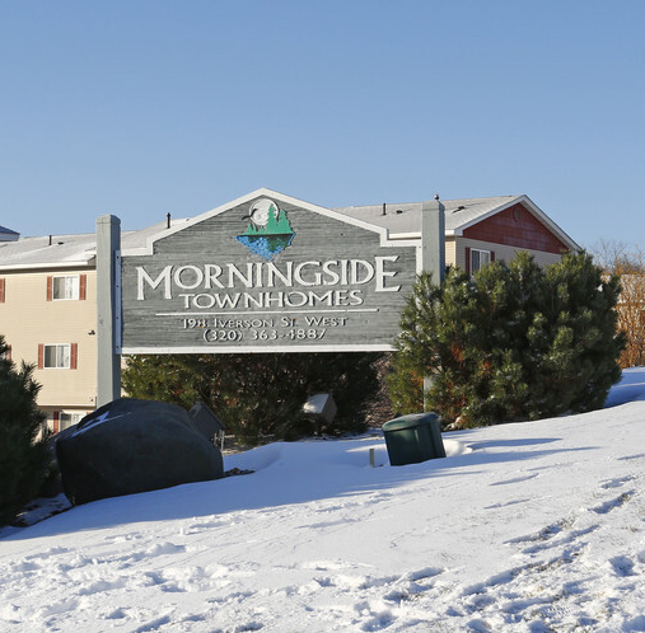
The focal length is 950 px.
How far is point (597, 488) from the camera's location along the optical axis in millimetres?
7991

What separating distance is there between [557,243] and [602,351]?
22.2 meters

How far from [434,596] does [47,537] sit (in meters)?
4.06

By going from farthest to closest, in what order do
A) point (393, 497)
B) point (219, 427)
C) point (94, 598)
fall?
point (219, 427), point (393, 497), point (94, 598)

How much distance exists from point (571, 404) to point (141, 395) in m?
8.54

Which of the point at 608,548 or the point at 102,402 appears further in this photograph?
the point at 102,402

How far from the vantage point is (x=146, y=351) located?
1709cm

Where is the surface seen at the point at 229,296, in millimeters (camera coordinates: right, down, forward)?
(-1647, -349, 16824)

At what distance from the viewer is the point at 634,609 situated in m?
5.12

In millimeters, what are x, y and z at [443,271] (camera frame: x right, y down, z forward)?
(1985, -741, 15704)

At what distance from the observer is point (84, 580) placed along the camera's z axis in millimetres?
6340

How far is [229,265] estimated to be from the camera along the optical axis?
1682 cm

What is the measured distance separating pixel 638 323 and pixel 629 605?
85.0 feet

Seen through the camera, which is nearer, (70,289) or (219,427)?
(219,427)

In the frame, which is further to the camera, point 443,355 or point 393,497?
point 443,355

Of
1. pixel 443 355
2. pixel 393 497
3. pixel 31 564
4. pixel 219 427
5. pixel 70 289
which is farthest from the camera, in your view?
pixel 70 289

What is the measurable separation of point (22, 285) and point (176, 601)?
29.9m

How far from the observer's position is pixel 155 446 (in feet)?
34.4

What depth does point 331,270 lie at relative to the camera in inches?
644

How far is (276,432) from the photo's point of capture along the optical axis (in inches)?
719

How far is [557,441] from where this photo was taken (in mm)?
10903

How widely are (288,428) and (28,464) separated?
806 centimetres

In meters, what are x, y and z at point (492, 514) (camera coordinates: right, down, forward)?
(1.32, 1.53, 7.37)
